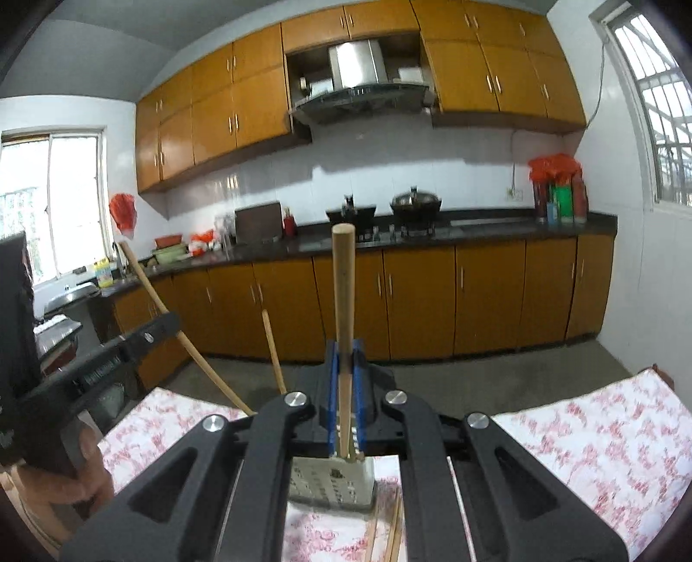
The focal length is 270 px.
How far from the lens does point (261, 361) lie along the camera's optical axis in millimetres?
1776

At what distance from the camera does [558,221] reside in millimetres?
1287

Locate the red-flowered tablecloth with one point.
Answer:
[584,437]

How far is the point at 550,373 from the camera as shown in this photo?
1108mm

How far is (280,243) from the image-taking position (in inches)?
68.47

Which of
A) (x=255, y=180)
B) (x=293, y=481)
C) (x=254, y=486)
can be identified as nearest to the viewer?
(x=254, y=486)

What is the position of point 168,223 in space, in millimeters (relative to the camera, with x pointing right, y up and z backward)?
(-1782, 598, -2229)

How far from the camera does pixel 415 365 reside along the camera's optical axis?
1510mm

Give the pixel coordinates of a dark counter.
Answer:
(475, 225)

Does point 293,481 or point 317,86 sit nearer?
point 293,481

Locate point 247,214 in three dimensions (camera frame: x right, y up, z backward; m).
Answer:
(-0.769, 0.541, -1.973)

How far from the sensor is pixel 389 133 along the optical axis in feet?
5.39

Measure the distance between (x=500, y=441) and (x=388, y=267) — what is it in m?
1.32

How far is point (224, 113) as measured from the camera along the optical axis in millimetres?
1442

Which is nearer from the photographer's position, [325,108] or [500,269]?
[500,269]

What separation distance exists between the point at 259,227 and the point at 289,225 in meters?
0.27

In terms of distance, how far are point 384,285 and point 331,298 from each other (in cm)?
30.3

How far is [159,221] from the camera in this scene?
209.8cm

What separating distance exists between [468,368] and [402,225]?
941mm
